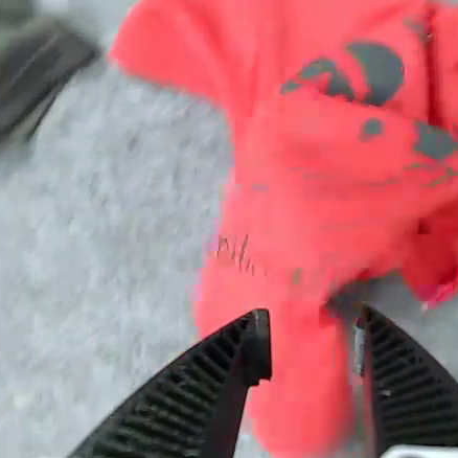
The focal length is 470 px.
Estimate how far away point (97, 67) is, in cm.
27.2
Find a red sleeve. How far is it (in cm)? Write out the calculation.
Location: (191, 46)
Edges: (127, 17), (251, 59)
Size in the image = √((251 - 127)² + (59 - 17)²) = 131 px
True size ≈ 7.4 cm
Distance from the camera = focal length × true size / size in the image = 470 × 7.4 / 131 = 26.5 cm
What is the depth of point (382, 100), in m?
0.253
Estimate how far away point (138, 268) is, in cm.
27.5
